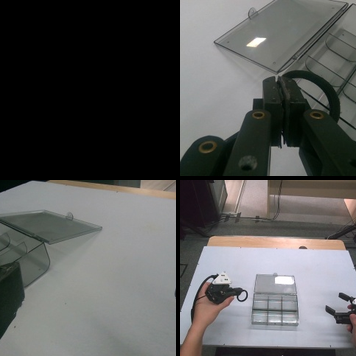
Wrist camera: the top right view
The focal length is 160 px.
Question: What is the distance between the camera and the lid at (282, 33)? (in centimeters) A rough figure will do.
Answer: 27 centimeters

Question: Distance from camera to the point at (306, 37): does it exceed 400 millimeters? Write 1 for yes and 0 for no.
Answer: 0

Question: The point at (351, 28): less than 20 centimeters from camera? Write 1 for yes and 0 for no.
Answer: 0

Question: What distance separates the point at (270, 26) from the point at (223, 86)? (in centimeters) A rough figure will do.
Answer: 14 centimeters

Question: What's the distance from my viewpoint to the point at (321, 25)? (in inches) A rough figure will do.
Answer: 11 inches

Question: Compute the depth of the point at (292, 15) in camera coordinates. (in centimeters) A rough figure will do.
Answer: 29 centimeters

